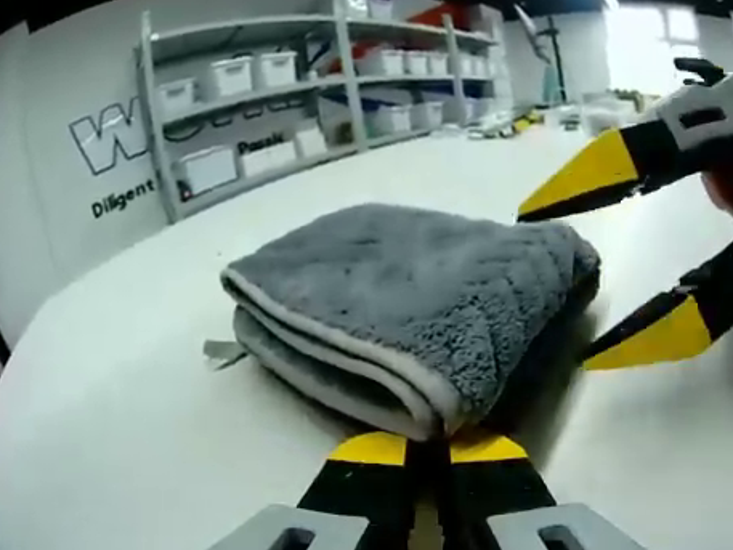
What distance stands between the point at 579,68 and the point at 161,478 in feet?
20.973

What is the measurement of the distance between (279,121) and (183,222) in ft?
7.340

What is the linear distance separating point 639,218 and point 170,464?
43.7 centimetres

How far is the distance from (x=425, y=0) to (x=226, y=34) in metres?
3.187

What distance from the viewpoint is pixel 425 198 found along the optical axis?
18.60 inches

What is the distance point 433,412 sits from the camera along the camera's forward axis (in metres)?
0.087

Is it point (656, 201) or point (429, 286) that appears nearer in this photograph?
point (429, 286)

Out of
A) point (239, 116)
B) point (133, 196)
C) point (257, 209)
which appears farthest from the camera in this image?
point (239, 116)

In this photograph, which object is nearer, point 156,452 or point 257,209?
point 156,452

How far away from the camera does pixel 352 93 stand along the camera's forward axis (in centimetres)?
240.5

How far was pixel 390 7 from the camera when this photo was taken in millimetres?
2523

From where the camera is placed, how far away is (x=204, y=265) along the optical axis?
435mm

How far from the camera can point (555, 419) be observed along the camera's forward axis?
11.9 cm

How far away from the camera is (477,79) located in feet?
11.809

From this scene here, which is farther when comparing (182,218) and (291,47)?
(291,47)

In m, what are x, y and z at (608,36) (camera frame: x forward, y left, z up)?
(3.398, -3.670, 3.944)

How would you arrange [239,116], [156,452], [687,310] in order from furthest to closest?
[239,116]
[156,452]
[687,310]

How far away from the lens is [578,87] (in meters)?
4.243

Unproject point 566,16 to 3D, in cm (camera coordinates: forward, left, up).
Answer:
(378.5, -316.6, 448.6)

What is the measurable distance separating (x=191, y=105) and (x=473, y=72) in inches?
127.06

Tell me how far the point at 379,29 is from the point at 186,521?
3522 millimetres

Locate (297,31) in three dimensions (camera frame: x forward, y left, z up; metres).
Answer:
(2.275, 0.663, 2.007)

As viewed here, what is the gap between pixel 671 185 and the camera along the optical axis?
0.337 meters
